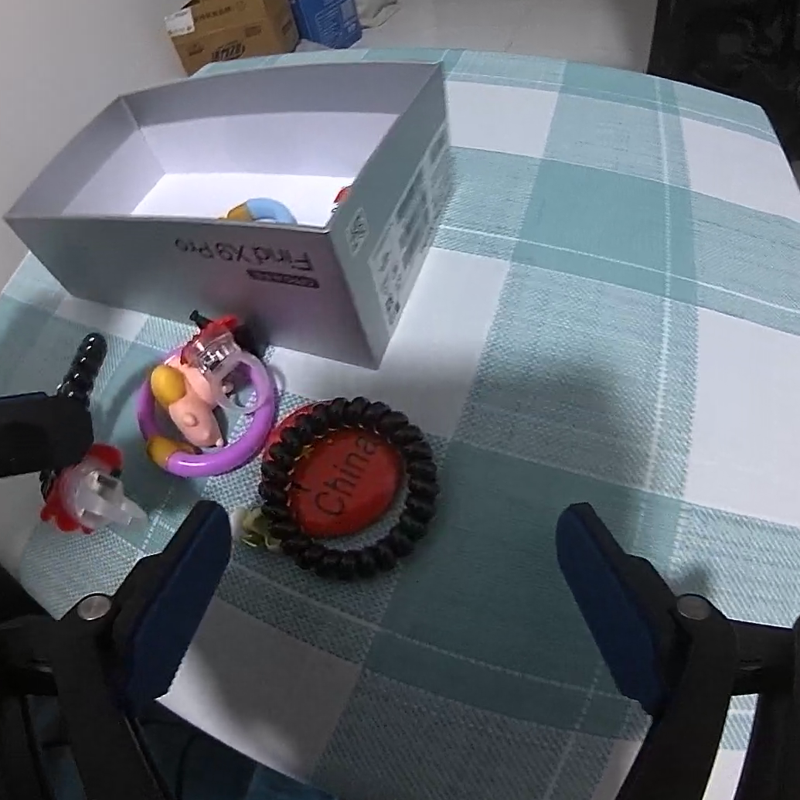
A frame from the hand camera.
What's the actual width across the red disc in m? Just the number. 0.035
Looking at the picture, what's the actual width of the black coil at pixel (335,563) in m? Just the number. 0.049
Tell me the distance between the grey box at pixel (107,218) and the black coil at pixel (335,563). I need it in m. Just the number. 0.128
